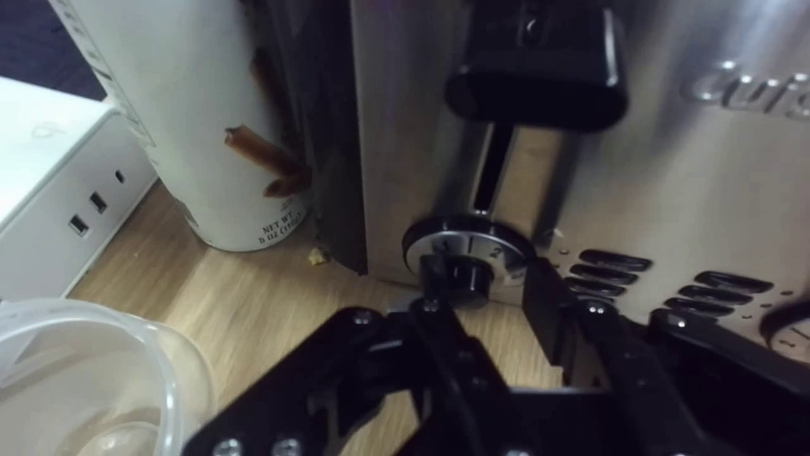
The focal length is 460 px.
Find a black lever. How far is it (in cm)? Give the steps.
Location: (538, 70)
Opposite edges: (464, 53), (625, 71)
Apparent size = √((625 - 464)² + (71 - 53)²) = 162 px
True size ≈ 2.9 cm
Depth = focal length × true size / apparent size = 460 × 2.9 / 162 = 8.2 cm
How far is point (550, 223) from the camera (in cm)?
15.3
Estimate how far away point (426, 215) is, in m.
0.16
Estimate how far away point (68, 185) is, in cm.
19.7
